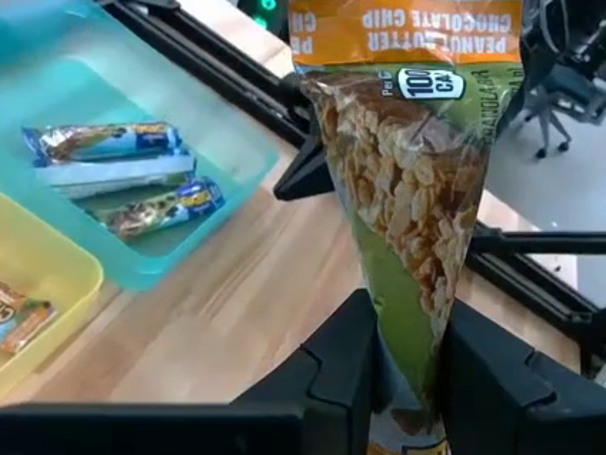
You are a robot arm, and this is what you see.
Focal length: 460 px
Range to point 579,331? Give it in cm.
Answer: Roughly 57.6 centimeters from the viewpoint.
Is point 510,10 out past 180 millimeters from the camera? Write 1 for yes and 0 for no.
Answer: 0
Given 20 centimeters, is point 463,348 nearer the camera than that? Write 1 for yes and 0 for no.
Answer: 1
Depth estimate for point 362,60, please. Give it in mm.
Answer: Approximately 75 millimeters.
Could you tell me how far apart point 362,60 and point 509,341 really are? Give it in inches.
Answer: Around 2.1 inches, point to point.
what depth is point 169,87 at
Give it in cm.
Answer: I'd say 52.9 centimeters.
